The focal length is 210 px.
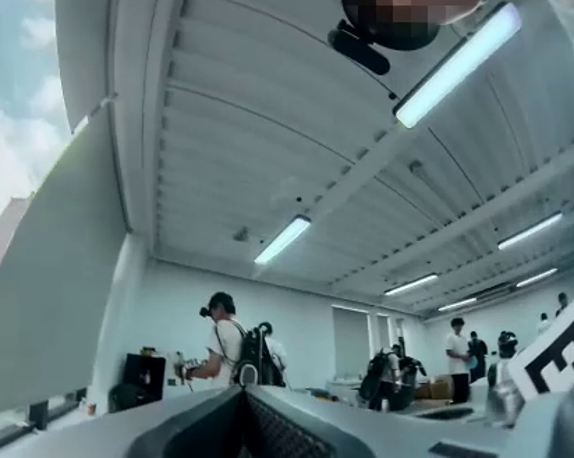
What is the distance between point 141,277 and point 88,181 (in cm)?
226.8

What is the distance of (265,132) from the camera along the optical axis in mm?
1924

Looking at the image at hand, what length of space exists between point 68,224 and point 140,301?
2458 mm

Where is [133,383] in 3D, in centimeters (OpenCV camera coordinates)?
(-196.8, 196.5, 176.8)

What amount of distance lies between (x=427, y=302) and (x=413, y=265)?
2.128 metres

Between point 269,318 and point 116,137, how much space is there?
3.720 metres

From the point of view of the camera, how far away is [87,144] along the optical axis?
3.274 ft

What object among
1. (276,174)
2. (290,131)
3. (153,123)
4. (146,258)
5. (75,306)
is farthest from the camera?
(146,258)

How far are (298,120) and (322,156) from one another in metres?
0.452

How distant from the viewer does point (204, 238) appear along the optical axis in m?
3.213

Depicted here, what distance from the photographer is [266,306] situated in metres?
3.968

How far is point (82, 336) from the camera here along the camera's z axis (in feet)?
3.697

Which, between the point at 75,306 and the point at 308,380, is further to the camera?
the point at 308,380

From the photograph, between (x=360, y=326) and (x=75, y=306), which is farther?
(x=360, y=326)

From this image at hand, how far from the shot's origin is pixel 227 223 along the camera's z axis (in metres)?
2.937

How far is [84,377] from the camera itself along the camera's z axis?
41.20 inches

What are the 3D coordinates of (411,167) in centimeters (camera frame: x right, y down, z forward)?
(133.8, -69.3, 224.4)

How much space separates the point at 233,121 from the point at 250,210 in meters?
1.196

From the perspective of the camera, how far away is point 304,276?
448.0cm

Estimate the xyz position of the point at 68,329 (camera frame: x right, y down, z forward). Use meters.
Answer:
(-1.595, 0.659, 0.909)

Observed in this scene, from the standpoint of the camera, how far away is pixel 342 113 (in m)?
1.803

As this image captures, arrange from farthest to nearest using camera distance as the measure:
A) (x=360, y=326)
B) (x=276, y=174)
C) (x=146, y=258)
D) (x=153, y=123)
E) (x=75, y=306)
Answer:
(x=360, y=326), (x=146, y=258), (x=276, y=174), (x=153, y=123), (x=75, y=306)

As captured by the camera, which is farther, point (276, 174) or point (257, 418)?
point (276, 174)
